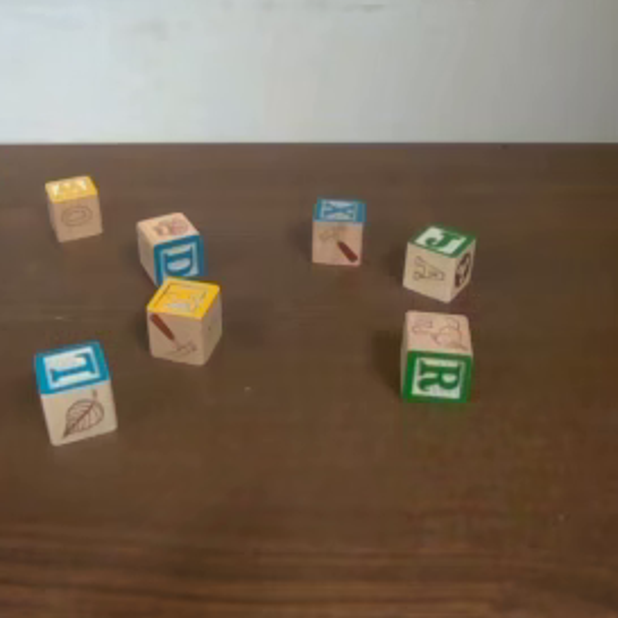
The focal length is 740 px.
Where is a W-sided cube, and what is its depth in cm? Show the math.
Position in the image: (435, 333)
Edges: (435, 402), (439, 316)
Span in pixels = sqrt((439 - 435)**2 + (402 - 316)**2) = 86 px
Actual span ~ 4.0 cm
Depth = focal length * actual span / span in pixels = 740 * 4.0 / 86 = 34.4 cm
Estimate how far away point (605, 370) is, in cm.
36.6
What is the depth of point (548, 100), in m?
0.597
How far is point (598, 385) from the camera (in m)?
0.356
